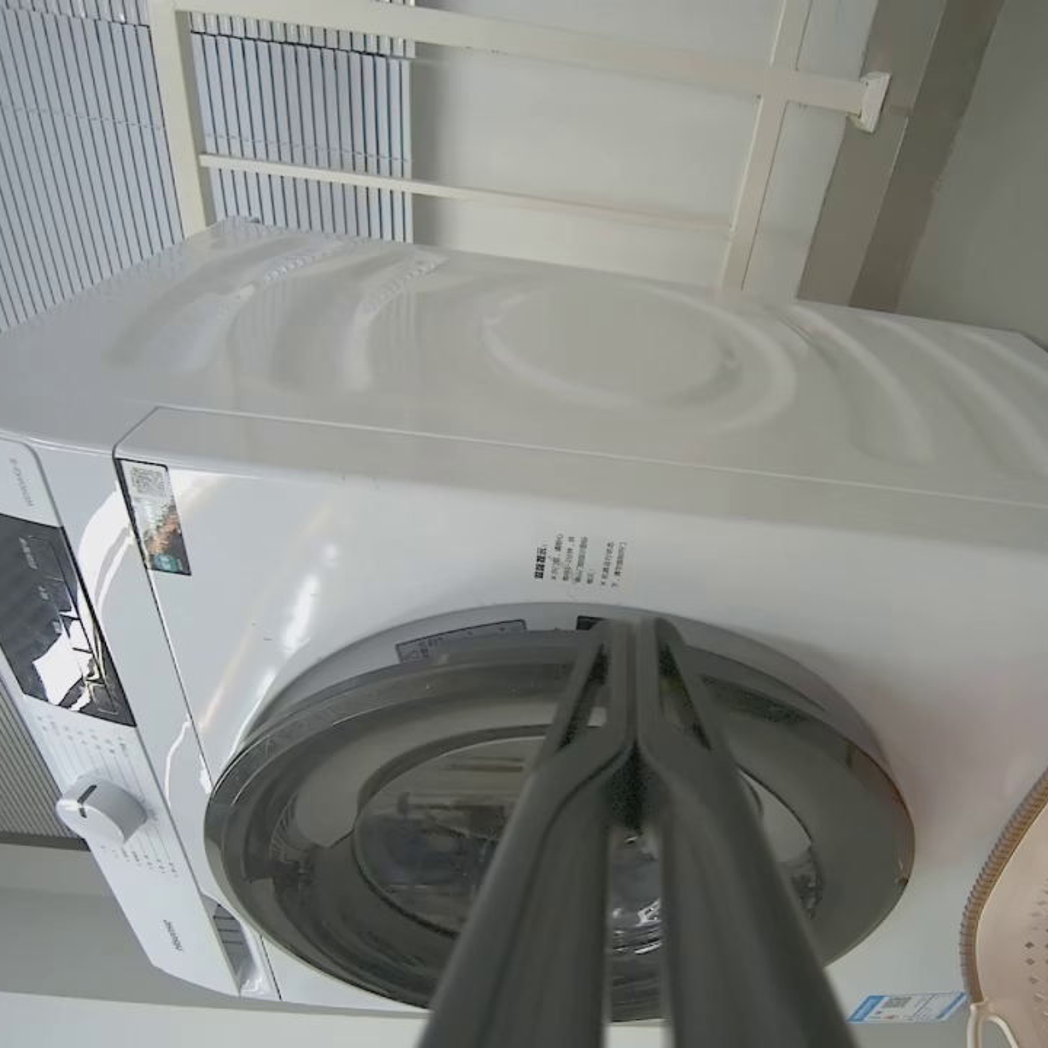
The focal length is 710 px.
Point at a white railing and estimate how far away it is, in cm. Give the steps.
Pixel: (770, 77)
Edge pixels: (169, 144), (777, 144)
Span in pixels = 777 - 169 = 608 px
True span ≈ 88.3 cm
Depth = focal length · true span / span in pixels = 710 · 88.3 / 608 = 103.1 cm
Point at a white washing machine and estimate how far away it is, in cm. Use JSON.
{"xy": [338, 460], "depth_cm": 37.0}
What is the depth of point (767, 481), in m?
0.400
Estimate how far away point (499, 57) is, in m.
1.042
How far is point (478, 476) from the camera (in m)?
0.373
